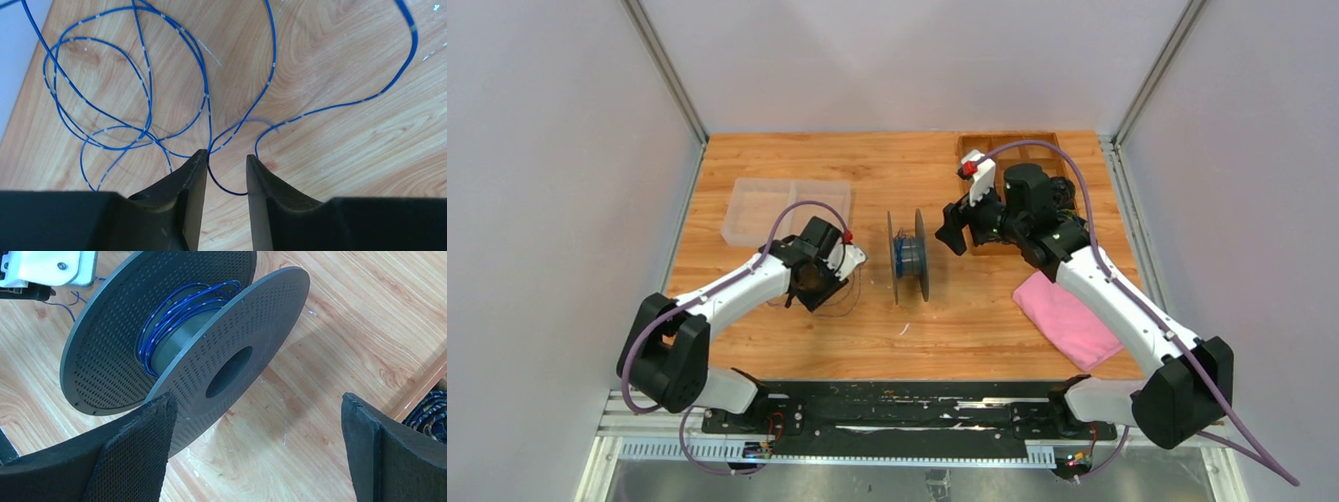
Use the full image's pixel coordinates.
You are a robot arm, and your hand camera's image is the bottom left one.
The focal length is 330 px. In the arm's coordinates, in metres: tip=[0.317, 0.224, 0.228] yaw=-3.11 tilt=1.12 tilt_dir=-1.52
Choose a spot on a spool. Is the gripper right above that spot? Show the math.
Spool: pixel (180, 321)
Where the gripper would land: (276, 425)
Offset right in the image ≈ -0.064 m
Offset up in the image ≈ 0.066 m
Image right, in the arm's axes = (cos(yaw), sin(yaw)) = (cos(-3.11), sin(-3.11)) = (-1.000, -0.032)
Image up, in the arm's axes = (-sin(yaw), cos(yaw)) = (0.032, -1.000)
Move = offset right × image right + offset up × image up = -0.064 × (-1.000, -0.032) + 0.066 × (0.032, -1.000) = (0.066, -0.064) m
Target = tip + move = (0.317, 0.224) + (0.066, -0.064) = (0.383, 0.160) m
Length of the move = √(0.066² + (-0.064)²) = 0.092 m
Lined up (within 0.02 m)? 0.092 ≥ 0.02, so no
